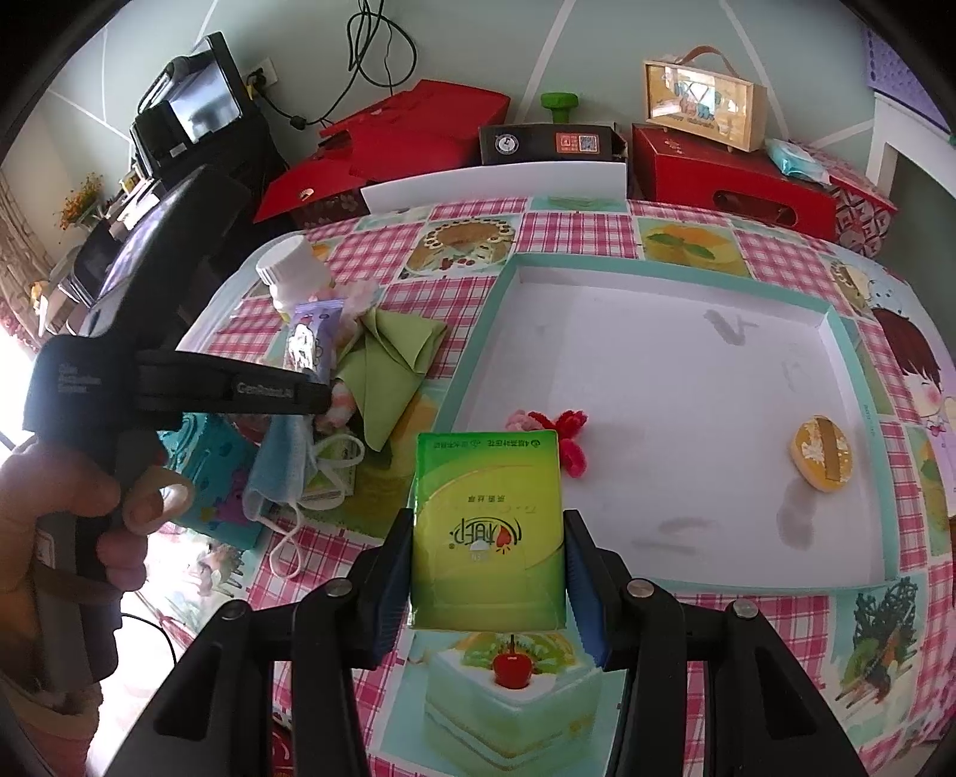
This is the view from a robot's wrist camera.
The side of the image the white tray @ (658, 371) must move toward to reach the green tissue pack is the left.
toward the white tray @ (658, 371), the camera-relative depth direction for the green tissue pack: farther
the depth move for the black box @ (550, 144) to reach the green tissue pack, relative to the camera, is closer
